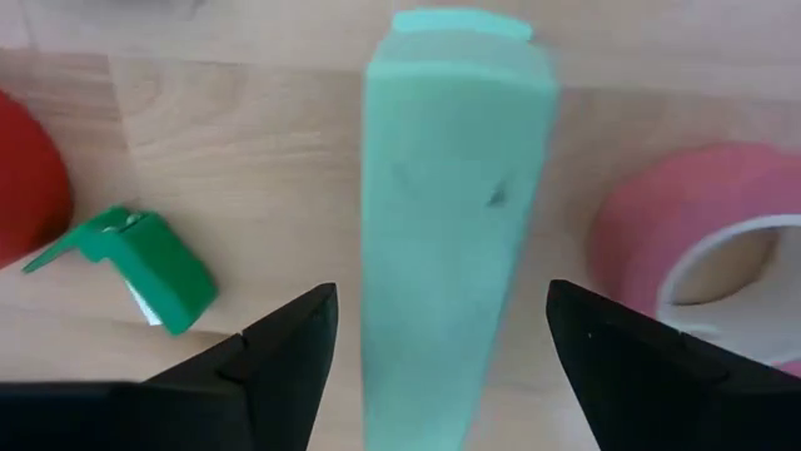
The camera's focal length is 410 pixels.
### Operator question: how far should I jog the arm left/right and up/down to center on the pink tape roll? Give it in centimeters. Count left and up as positive.
-5.8, 3.2

